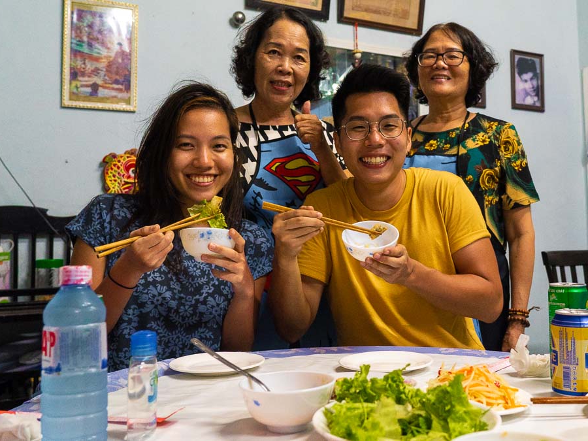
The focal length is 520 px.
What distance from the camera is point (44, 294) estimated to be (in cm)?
264

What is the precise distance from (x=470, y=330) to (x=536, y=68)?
364 cm

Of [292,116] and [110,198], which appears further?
[292,116]

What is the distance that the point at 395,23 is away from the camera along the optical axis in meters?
4.10

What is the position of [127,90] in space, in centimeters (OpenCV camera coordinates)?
(-106, -83, 332)

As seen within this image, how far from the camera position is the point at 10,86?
305cm

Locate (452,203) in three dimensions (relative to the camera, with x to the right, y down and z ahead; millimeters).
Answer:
(531, -57, 1747)

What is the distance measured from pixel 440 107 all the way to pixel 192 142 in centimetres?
120

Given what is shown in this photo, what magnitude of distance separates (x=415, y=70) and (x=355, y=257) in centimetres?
136

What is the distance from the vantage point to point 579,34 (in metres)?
4.77

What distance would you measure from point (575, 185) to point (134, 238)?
176 inches

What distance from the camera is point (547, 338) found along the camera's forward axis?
4403 mm

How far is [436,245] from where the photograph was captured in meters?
1.74

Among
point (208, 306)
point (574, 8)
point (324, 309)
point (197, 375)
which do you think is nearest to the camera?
point (197, 375)

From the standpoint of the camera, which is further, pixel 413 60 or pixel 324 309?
pixel 413 60

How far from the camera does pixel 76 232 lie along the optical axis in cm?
164

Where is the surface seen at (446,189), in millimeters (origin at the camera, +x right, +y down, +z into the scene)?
(521, -105, 1779)

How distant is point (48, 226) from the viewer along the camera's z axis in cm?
301

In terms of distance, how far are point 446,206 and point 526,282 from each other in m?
0.81

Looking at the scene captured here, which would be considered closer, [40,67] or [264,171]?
[264,171]

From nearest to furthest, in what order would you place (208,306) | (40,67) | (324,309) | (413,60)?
1. (208,306)
2. (324,309)
3. (413,60)
4. (40,67)

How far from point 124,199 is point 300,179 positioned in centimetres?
69

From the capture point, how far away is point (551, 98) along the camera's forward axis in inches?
183
